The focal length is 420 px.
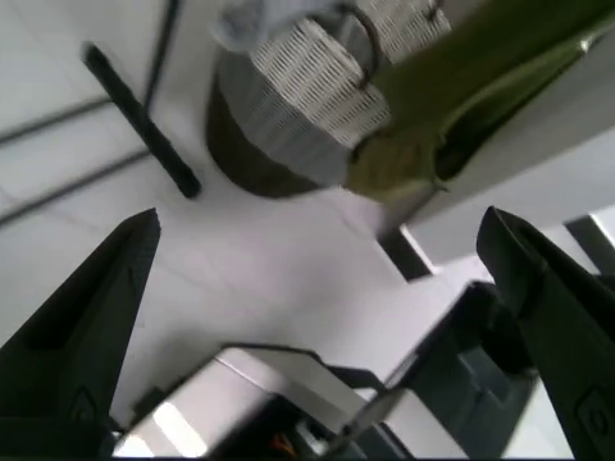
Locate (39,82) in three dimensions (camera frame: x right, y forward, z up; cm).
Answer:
(-56.6, 83.3, 31.3)

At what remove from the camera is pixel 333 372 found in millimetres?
681

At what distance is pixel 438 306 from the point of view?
116.4 centimetres

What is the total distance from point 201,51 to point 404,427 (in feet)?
3.254

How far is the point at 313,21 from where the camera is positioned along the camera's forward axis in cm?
58.4

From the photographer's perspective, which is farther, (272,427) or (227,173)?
(227,173)

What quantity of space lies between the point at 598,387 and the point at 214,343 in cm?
77.9

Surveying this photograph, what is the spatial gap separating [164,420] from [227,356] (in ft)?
0.381

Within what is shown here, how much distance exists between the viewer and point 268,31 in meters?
0.563

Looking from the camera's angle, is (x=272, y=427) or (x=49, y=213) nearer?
(x=272, y=427)

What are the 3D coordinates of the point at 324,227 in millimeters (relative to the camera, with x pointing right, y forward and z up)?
(45, 1073, 8)

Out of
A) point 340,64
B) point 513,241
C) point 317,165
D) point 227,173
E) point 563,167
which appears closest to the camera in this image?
point 513,241

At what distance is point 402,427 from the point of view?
43.0 centimetres

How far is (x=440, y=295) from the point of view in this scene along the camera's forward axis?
46.38 inches

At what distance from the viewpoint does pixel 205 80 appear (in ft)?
3.382

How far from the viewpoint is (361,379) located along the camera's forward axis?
0.710 metres

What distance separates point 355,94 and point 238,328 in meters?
0.527

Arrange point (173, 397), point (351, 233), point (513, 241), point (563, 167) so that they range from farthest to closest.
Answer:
point (351, 233)
point (563, 167)
point (173, 397)
point (513, 241)

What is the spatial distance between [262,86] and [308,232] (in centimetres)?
42.1

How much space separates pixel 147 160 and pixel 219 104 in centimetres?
20.4

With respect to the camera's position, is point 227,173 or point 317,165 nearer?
point 317,165

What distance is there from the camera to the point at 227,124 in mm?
854

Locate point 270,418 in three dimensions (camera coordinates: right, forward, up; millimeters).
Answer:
(-52, 588, -271)
